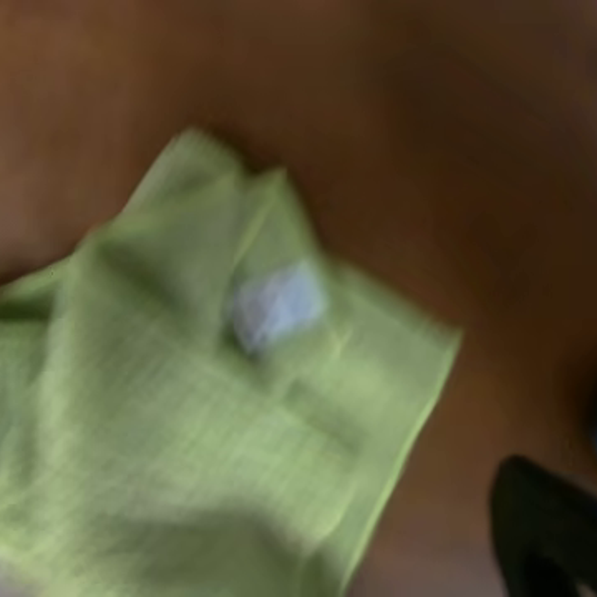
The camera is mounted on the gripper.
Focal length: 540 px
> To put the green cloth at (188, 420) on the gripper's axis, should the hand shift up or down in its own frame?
down
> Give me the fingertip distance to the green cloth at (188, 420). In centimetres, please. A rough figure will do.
approx 11 cm
